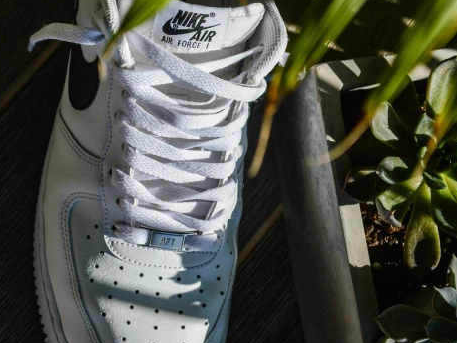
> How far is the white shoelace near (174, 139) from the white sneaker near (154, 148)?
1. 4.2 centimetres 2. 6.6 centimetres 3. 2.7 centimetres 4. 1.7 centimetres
4
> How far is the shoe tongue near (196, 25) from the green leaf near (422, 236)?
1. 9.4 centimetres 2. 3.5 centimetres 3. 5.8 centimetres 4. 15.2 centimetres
4
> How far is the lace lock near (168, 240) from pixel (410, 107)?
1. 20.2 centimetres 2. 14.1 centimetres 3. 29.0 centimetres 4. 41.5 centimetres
2
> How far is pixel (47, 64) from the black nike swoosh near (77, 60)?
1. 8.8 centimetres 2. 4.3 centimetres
2
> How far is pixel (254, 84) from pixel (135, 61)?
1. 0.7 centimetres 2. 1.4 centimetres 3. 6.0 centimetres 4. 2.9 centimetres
3
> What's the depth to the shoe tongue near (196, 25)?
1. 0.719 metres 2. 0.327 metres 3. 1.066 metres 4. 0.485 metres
4
